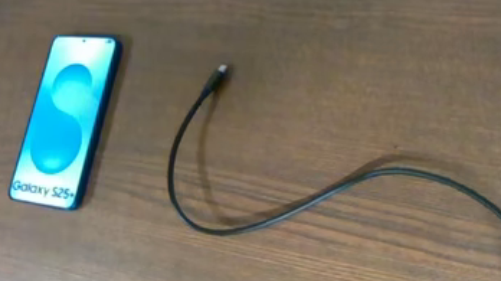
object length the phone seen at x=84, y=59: 15.8 cm
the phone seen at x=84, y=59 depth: 42.7 cm
